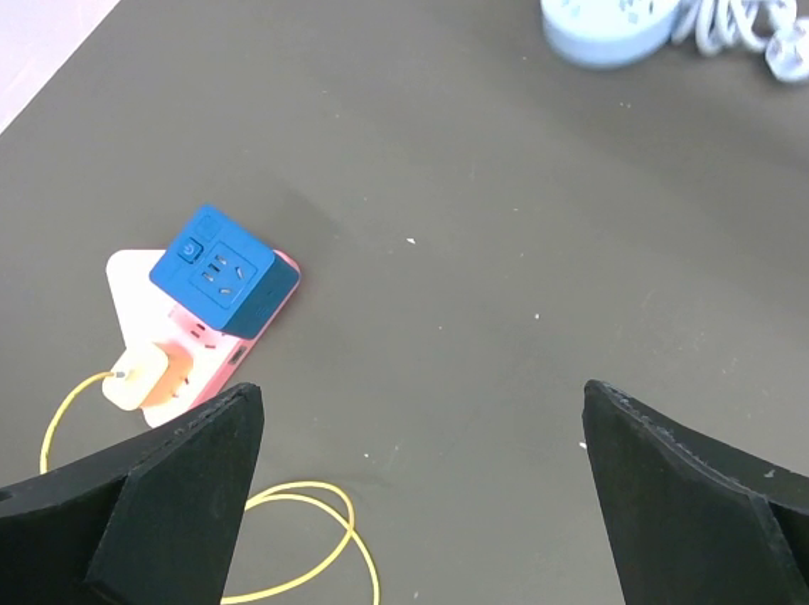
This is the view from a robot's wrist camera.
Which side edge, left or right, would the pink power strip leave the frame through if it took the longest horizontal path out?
right
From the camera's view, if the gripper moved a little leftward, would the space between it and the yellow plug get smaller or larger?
smaller
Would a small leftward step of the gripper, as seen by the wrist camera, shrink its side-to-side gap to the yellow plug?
yes
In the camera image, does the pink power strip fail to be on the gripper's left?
no
